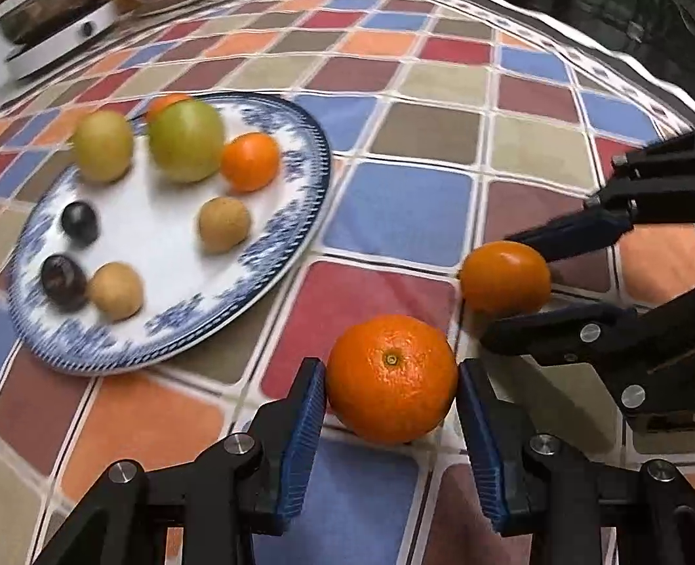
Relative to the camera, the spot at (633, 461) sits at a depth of 114 millimeters.
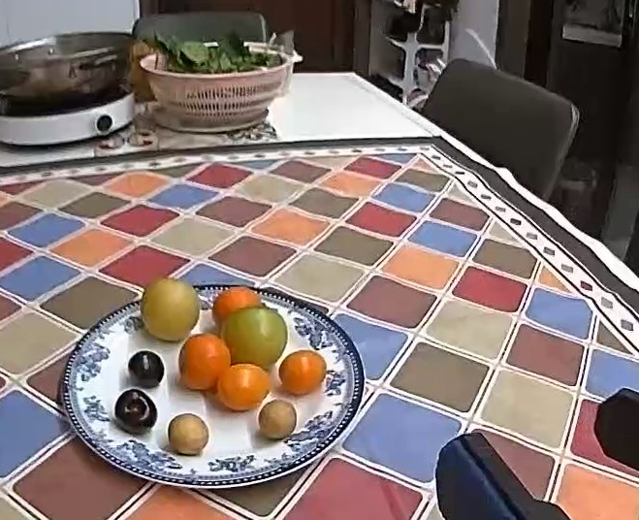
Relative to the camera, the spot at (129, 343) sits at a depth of 445 millimeters.
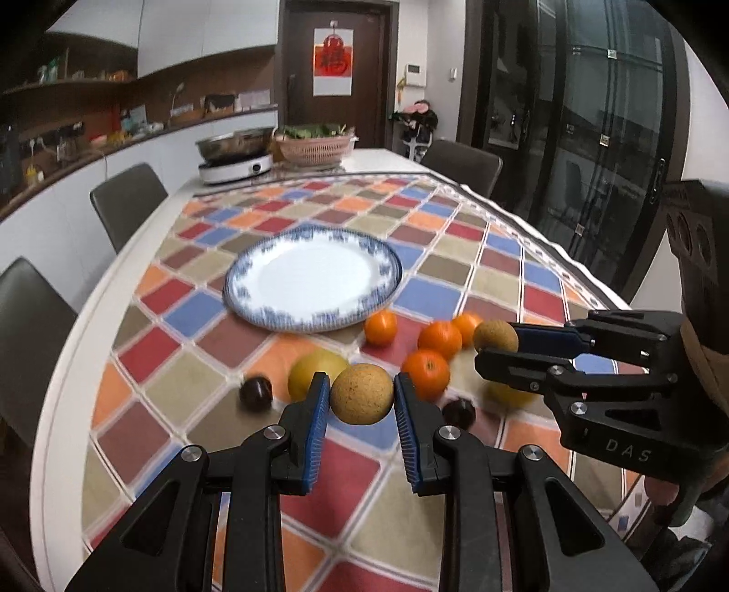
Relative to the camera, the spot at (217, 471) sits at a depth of 63 millimeters.
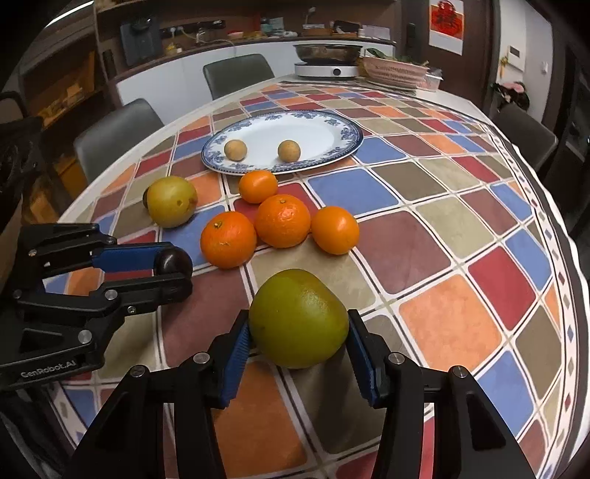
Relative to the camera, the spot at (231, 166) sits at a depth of 231 millimeters.
